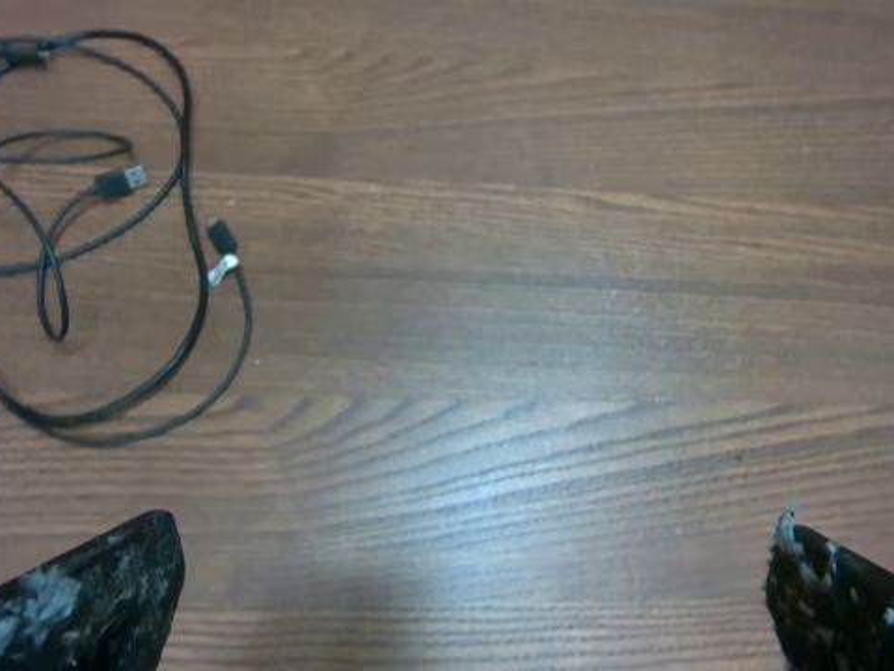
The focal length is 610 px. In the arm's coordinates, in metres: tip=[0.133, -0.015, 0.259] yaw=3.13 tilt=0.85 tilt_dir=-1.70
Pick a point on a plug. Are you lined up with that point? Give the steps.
Plug: pixel (123, 179)
Where the gripper would land, going straight down: (418, 570)
Error right in the picture ≈ -0.209 m
Error up in the picture ≈ 0.240 m
Picture right, in the arm's axes = (cos(yaw), sin(yaw)) = (cos(3.13), sin(3.13)) = (-1.000, 0.012)
Picture up, in the arm's axes = (-sin(yaw), cos(yaw)) = (-0.012, -1.000)
Move = error right × picture right + error up × picture up = -0.209 × (-1.000, 0.012) + 0.240 × (-0.012, -1.000) = (0.206, -0.243) m
Goal = tip + move = (0.133, -0.015) + (0.206, -0.243) = (0.339, -0.258) m
Distance to move = √(0.206² + (-0.243)²) = 0.319 m
Lined up (within 0.02 m)? 0.319 ≥ 0.02, so no
